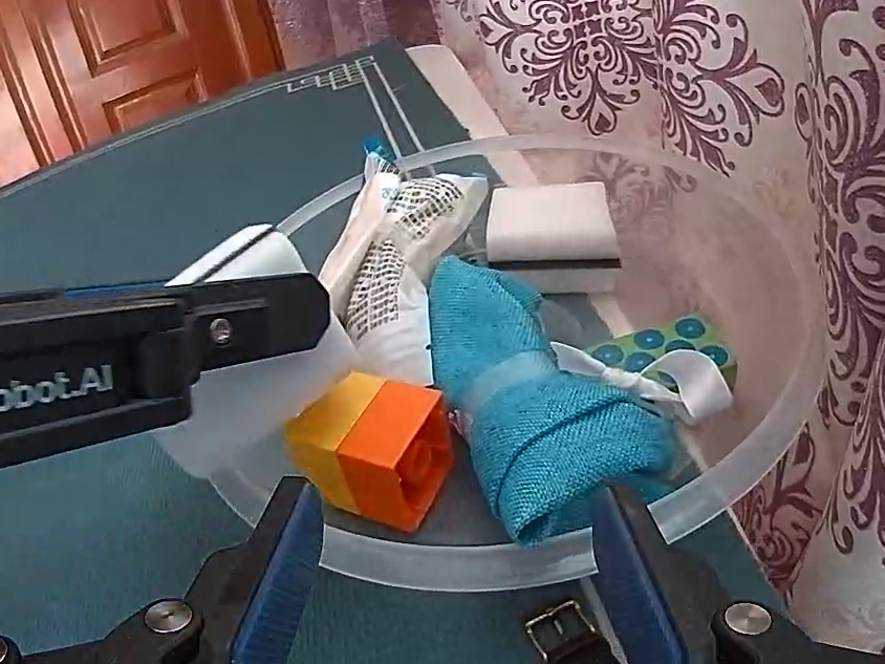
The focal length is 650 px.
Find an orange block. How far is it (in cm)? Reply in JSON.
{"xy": [380, 452], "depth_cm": 17.4}
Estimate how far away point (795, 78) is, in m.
0.19
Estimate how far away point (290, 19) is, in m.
0.62
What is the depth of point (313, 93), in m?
0.53
